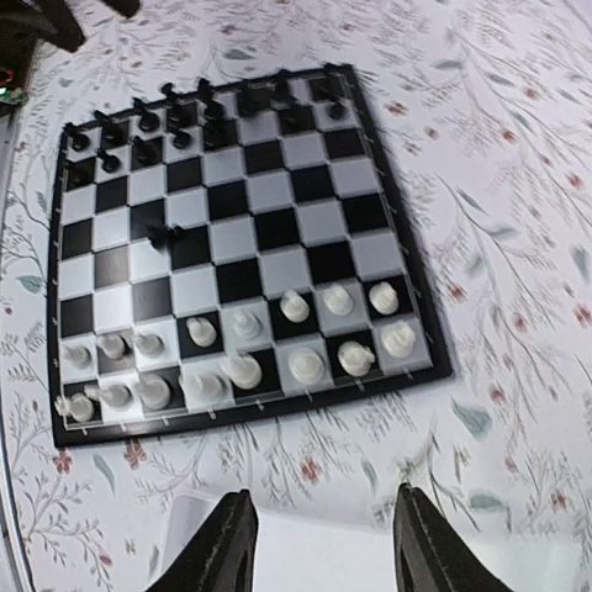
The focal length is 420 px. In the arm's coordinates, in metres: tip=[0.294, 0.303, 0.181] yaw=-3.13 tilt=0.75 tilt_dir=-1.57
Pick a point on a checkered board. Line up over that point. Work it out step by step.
Checkered board: at (285, 209)
Where the gripper would land: (321, 456)
Offset right in the picture: about -0.021 m
Offset up in the picture: about 0.169 m
Picture right, in the arm's axes = (cos(yaw), sin(yaw)) = (cos(-3.13), sin(-3.13)) = (-1.000, -0.012)
Picture up, in the arm's axes = (-sin(yaw), cos(yaw)) = (0.012, -1.000)
Move = offset right * picture right + offset up * picture up = -0.021 * (-1.000, -0.012) + 0.169 * (0.012, -1.000) = (0.023, -0.169) m
New position = tip + move = (0.294, 0.303) + (0.023, -0.169) = (0.317, 0.134) m
Length of the move = sqrt(0.023^2 + (-0.169)^2) = 0.171 m
Lined up to begin with (within 0.02 m)? 0.171 >= 0.02, so no
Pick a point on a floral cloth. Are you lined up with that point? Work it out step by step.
Floral cloth: at (554, 206)
Where the gripper would land: (321, 456)
Offset right in the picture: about 0.204 m
Offset up in the picture: about 0.184 m
Picture right, in the arm's axes = (cos(yaw), sin(yaw)) = (cos(-3.13), sin(-3.13)) = (-1.000, -0.012)
Picture up, in the arm's axes = (-sin(yaw), cos(yaw)) = (0.012, -1.000)
Move = offset right * picture right + offset up * picture up = 0.204 * (-1.000, -0.012) + 0.184 * (0.012, -1.000) = (-0.202, -0.186) m
New position = tip + move = (0.294, 0.303) + (-0.202, -0.186) = (0.092, 0.117) m
Length of the move = sqrt((-0.202)^2 + (-0.186)^2) = 0.275 m
Lined up (within 0.02 m)? 0.275 >= 0.02, so no
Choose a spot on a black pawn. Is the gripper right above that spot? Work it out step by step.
Black pawn: at (148, 122)
Where the gripper would land: (321, 456)
Offset right in the picture: about -0.139 m
Offset up in the picture: about 0.261 m
Picture right, in the arm's axes = (cos(yaw), sin(yaw)) = (cos(-3.13), sin(-3.13)) = (-1.000, -0.012)
Picture up, in the arm's axes = (-sin(yaw), cos(yaw)) = (0.012, -1.000)
Move = offset right * picture right + offset up * picture up = -0.139 * (-1.000, -0.012) + 0.261 * (0.012, -1.000) = (0.142, -0.259) m
New position = tip + move = (0.294, 0.303) + (0.142, -0.259) = (0.436, 0.044) m
Length of the move = sqrt(0.142^2 + (-0.259)^2) = 0.295 m
Lined up (within 0.02 m)? 0.295 >= 0.02, so no
